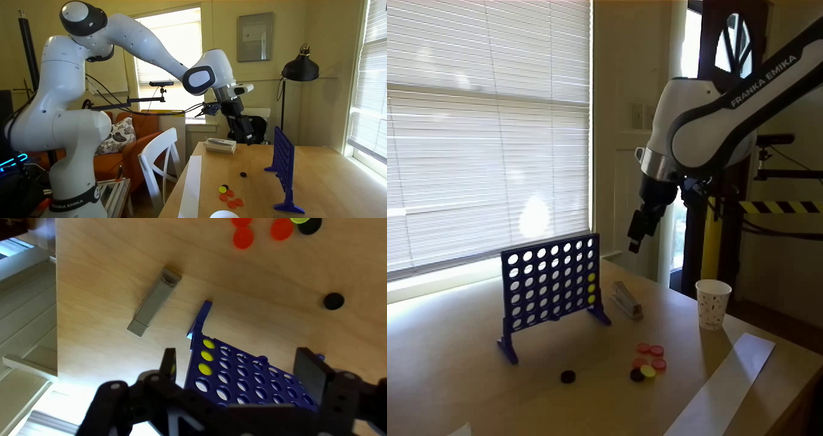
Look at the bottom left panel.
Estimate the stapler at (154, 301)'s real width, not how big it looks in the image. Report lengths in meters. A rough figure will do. Around 0.03 meters across.
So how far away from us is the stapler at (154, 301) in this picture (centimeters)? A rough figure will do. 39 centimeters, roughly.
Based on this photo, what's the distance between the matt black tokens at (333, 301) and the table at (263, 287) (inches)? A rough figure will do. 5 inches
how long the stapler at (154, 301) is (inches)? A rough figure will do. 5 inches or so.
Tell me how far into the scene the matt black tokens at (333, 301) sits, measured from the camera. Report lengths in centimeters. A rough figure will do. About 38 centimeters.
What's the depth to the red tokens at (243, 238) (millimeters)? About 349 millimeters from the camera.
